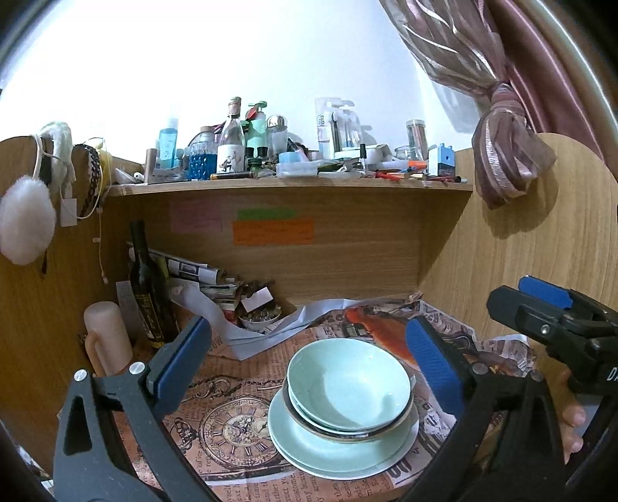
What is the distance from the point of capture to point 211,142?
0.379 meters

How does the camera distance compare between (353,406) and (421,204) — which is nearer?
(353,406)

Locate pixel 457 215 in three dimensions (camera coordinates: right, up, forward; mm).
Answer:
(340, 77, 461)

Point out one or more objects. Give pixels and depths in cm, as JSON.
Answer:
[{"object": "printed paper cover", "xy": [228, 421], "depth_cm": 25.2}]

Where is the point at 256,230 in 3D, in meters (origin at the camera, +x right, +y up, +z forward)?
(-0.130, 0.046, 0.578)

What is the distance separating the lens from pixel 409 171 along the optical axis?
38.9cm

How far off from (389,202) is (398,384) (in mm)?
480

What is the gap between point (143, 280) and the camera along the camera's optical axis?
339mm

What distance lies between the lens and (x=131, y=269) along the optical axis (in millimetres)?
338

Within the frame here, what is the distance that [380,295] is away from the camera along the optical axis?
0.652m

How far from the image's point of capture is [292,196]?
574 mm

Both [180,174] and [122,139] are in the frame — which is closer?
[180,174]

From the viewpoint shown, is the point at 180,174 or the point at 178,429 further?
the point at 180,174

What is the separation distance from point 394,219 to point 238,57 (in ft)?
2.140

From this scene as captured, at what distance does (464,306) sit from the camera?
0.440 metres

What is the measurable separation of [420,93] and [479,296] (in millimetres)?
626

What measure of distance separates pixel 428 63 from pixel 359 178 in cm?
32.1

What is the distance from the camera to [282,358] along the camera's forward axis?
0.431 metres
